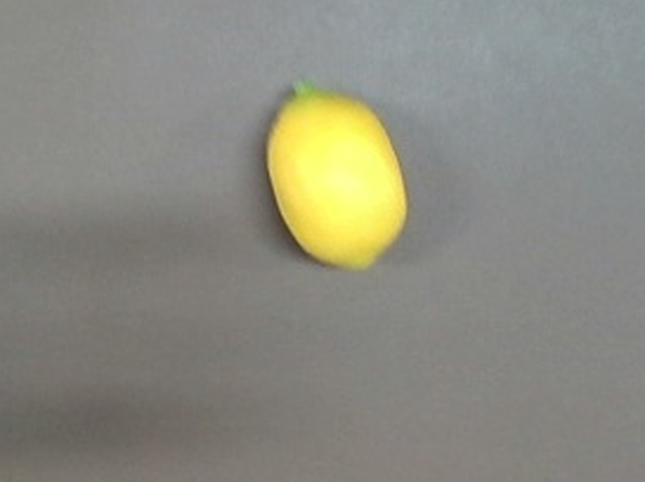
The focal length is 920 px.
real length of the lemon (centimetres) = 9
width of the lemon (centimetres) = 6
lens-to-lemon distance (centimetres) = 41
